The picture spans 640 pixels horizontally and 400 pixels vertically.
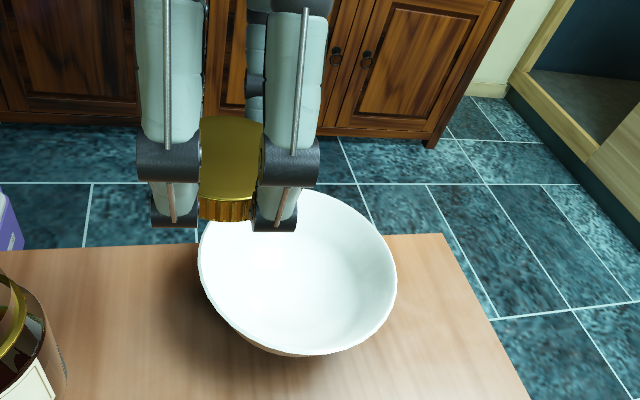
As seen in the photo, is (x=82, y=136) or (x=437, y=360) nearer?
(x=437, y=360)

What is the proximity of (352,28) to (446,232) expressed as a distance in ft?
2.565

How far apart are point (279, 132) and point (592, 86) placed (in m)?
2.773

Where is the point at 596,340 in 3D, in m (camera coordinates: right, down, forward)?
(0.889, 0.452, 1.398)

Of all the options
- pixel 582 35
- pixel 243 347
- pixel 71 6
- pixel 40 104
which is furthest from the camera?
pixel 582 35

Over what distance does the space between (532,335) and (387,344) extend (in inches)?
47.82

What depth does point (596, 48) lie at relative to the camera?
2.347m

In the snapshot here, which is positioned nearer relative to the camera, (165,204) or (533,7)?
(165,204)

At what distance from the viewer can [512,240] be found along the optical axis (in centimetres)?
164.0

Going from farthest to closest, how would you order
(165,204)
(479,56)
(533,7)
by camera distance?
(533,7) > (479,56) > (165,204)

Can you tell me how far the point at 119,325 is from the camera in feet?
0.995

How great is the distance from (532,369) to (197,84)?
1.412 meters

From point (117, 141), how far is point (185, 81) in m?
1.538

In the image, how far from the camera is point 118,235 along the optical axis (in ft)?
4.078

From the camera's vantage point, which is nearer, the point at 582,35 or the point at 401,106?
the point at 401,106

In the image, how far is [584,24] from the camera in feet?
7.249

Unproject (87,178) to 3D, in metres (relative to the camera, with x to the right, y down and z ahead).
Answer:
(-0.726, -0.067, 1.359)

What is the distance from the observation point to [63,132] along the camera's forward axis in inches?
57.91

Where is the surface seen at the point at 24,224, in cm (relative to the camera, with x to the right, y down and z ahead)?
(-81.2, 6.7, 119.6)

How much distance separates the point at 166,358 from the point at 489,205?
166.1cm

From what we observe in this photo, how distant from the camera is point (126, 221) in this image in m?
1.283

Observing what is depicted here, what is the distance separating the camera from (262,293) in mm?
337

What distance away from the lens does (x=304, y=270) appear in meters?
0.361
